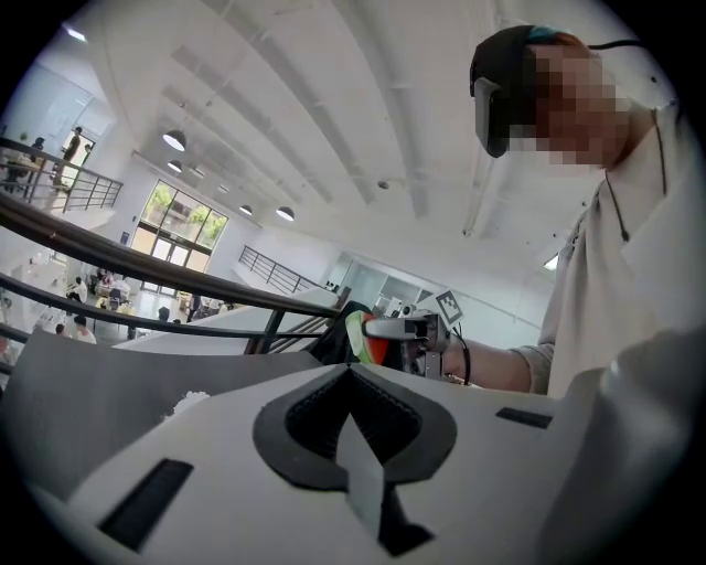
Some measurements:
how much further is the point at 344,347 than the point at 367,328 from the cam 0.77m
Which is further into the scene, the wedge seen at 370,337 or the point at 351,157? the point at 351,157
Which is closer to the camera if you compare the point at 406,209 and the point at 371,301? the point at 406,209
